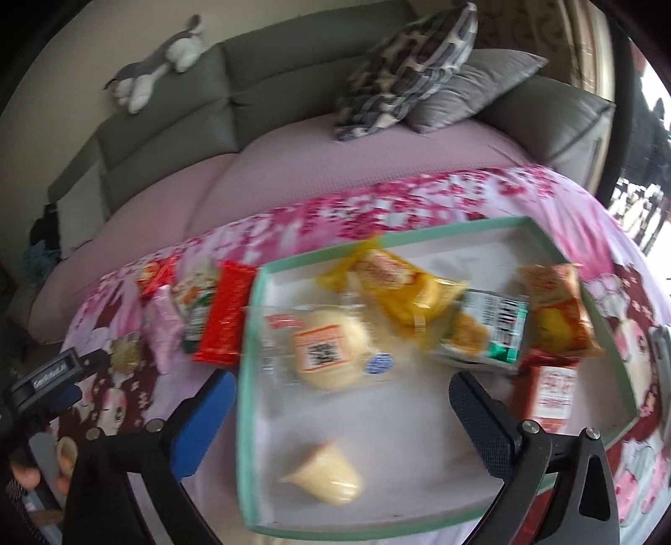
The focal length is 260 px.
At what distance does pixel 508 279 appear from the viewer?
20.9 cm

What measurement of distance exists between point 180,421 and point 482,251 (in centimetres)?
27.6

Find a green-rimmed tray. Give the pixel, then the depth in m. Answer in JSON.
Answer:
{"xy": [247, 377], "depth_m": 0.181}

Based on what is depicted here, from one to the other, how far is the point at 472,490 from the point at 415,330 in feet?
0.40

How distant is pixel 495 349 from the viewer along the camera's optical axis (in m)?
0.15

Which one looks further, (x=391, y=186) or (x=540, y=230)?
(x=391, y=186)

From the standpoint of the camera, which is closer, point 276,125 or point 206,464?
point 206,464

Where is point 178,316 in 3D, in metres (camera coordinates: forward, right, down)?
(0.237, -0.173, 0.022)

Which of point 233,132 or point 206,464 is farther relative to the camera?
point 233,132

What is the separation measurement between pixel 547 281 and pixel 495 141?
16.17 inches

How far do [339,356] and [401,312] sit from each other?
0.05 m

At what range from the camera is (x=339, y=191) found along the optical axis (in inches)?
14.64

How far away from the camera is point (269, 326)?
0.17m

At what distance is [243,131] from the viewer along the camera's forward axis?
76.5cm

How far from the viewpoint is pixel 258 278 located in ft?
0.78

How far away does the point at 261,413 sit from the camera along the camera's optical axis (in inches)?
7.06

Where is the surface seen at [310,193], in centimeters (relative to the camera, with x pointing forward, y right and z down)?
(38.6, -4.7, -16.3)

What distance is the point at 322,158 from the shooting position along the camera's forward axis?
1.417 feet
